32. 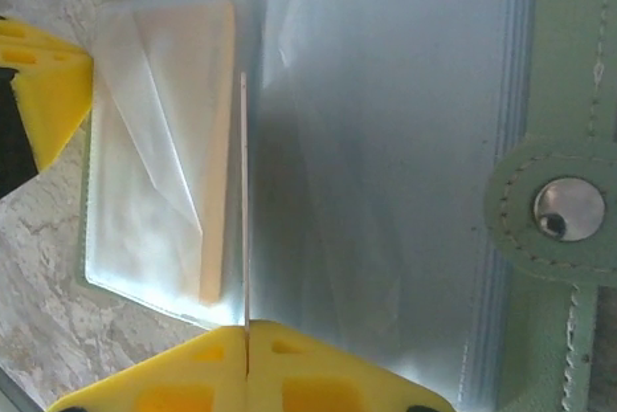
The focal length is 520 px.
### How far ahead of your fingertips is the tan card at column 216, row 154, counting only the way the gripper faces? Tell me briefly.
Approx. 6.5 centimeters.

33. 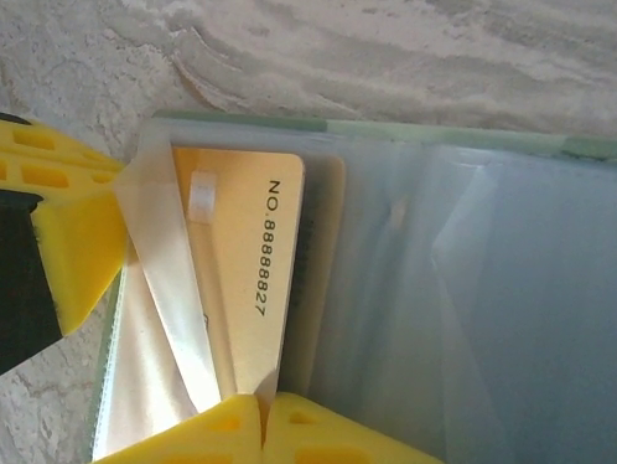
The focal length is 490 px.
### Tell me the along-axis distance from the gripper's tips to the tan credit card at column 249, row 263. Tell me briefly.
Roughly 1.2 centimeters ahead of the tips.

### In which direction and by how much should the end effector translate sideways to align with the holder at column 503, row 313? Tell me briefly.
3.9 centimeters to the right, more or less.

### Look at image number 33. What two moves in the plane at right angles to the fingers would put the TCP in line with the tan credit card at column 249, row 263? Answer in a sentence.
The offset is 0.2 centimeters to the left and 2.9 centimeters up.

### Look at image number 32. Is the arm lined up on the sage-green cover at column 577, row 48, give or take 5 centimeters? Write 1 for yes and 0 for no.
0

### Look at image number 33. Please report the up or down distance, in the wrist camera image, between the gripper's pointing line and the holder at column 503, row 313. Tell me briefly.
2.7 centimeters up in the tool frame.

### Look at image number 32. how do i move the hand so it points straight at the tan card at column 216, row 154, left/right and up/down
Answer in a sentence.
0.8 centimeters to the left and 0.9 centimeters up should do it.

